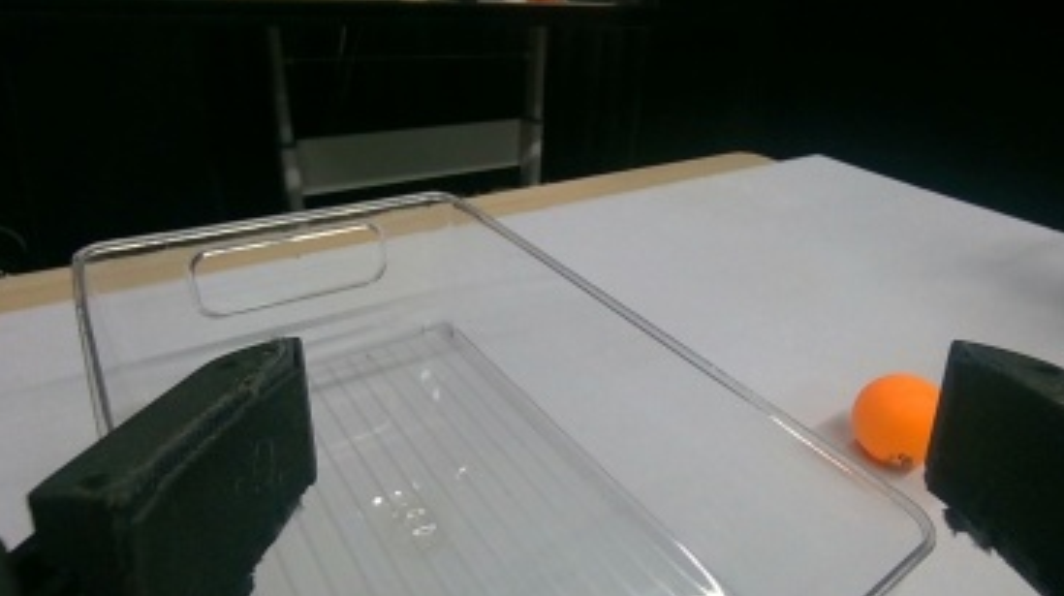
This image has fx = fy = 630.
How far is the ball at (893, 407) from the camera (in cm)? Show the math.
Actual span ~ 4.1 cm
Endpoints: (881, 463), (902, 372)
Span in pixels = sqrt((902 - 881)**2 + (463 - 372)**2) = 93 px
Depth = focal length * actual span / span in pixels = 630 * 4.1 / 93 = 27.8 cm
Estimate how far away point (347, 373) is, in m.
0.314
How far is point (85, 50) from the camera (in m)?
1.085
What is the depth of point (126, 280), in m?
0.246
